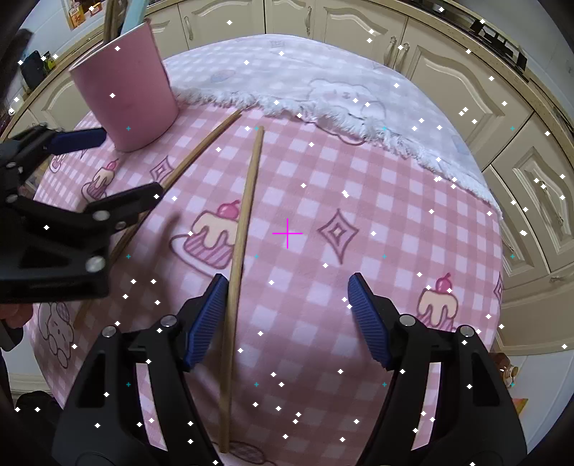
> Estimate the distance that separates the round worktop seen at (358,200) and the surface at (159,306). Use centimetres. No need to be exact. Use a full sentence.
The straight-line distance between the round worktop seen at (358,200) and the surface at (159,306) is 15 cm.
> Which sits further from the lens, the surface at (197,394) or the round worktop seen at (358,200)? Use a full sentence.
Of the round worktop seen at (358,200) and the surface at (197,394), the more remote from the camera is the round worktop seen at (358,200).
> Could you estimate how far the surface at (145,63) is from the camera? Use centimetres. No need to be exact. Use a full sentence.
The surface at (145,63) has a depth from the camera of 11 cm.
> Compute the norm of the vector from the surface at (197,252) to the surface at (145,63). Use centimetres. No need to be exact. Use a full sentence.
The distance of the surface at (197,252) from the surface at (145,63) is about 16 cm.
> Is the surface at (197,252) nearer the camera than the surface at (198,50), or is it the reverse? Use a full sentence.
Comparing the surface at (197,252) and the surface at (198,50), the smaller distance from the camera belongs to the surface at (197,252).
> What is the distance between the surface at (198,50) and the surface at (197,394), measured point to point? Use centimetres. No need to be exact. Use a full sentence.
The estimated distance from the surface at (197,394) to the surface at (198,50) is 43 cm.
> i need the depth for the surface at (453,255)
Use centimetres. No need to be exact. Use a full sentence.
From where the picture was taken, the surface at (453,255) is about 13 cm away.
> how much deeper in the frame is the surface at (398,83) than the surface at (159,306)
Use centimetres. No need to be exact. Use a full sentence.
The camera's distance to the surface at (398,83) is greater than its distance to the surface at (159,306) by 9 cm.
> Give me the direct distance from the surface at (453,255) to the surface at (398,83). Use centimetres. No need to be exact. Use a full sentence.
The distance from the surface at (453,255) to the surface at (398,83) is 21 cm.
